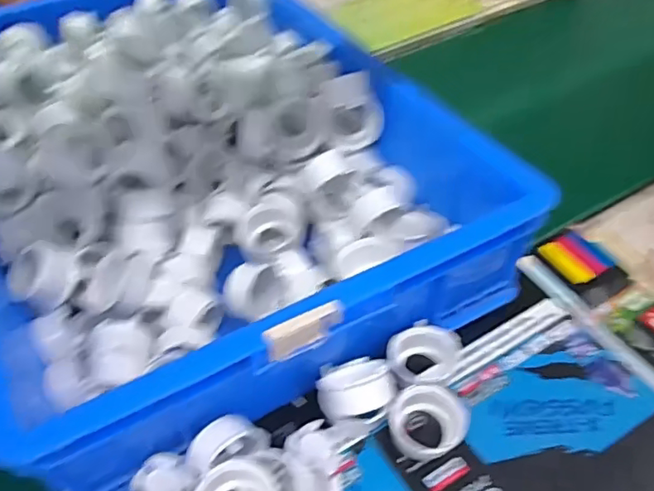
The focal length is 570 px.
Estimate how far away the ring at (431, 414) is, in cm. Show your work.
Opposite edges: (386, 420), (470, 420)
Real size ≈ 6.5 cm
Size in the image = 470 - 386 = 84 px
Depth = focal length × real size / size in the image = 570 × 6.5 / 84 = 44.1 cm
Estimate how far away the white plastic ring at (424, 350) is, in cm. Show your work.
Opposite edges: (386, 354), (461, 354)
Real size ≈ 6.2 cm
Size in the image = 461 - 386 = 75 px
Depth = focal length × real size / size in the image = 570 × 6.2 / 75 = 47.1 cm
